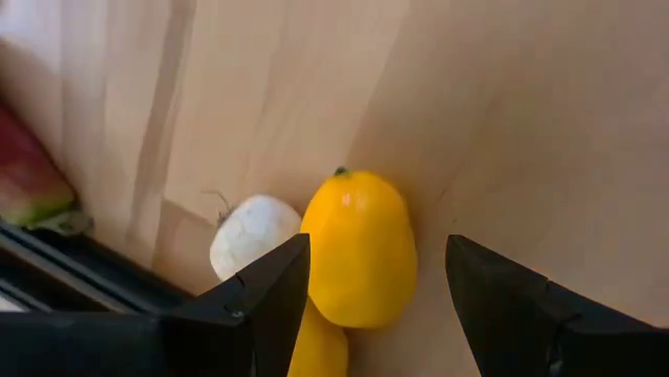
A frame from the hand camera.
[request] Check whether the garlic bulb @ (254, 236) sits less than 9 centimeters away from the jaw tips. Write 1 for yes and 0 for no.
[reply] 1
[request] whats the distance to the yellow lemon @ (359, 249) from the gripper fingers
[reply] 2.7 centimeters
